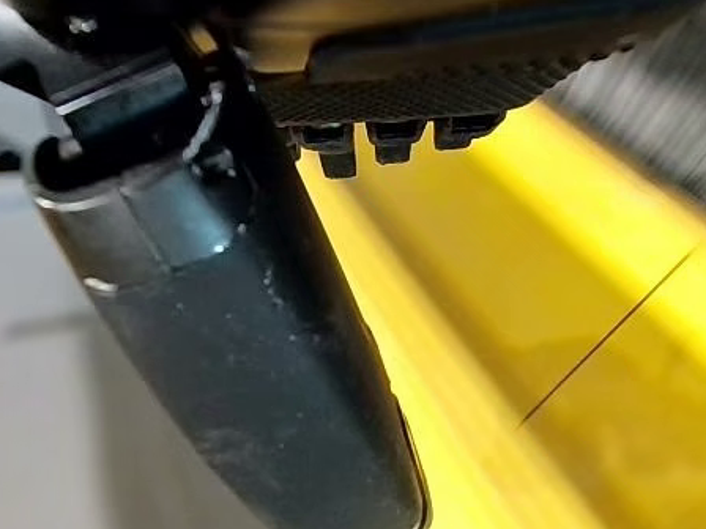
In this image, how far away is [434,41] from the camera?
63 mm

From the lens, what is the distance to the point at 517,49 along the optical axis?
0.220ft

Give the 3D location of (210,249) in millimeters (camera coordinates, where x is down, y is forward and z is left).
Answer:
(-2, 55, 17)

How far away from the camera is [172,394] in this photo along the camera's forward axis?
6.3 centimetres

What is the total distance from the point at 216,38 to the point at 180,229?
0.022 meters

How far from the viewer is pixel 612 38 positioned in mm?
64

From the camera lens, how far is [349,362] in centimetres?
7.0

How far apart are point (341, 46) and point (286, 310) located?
3.4 cm

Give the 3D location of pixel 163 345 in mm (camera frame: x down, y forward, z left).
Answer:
(10, 59, 24)

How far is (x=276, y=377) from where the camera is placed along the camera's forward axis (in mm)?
64

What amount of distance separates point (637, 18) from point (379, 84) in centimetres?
3.3

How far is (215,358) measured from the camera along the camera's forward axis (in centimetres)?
6.1

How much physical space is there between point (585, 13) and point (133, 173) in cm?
5.6

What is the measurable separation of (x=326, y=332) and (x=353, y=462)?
0.080 feet

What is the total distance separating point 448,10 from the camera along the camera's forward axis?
58mm

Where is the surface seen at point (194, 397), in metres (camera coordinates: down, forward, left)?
(0.018, 0.063, 0.022)

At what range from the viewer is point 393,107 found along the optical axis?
0.083m
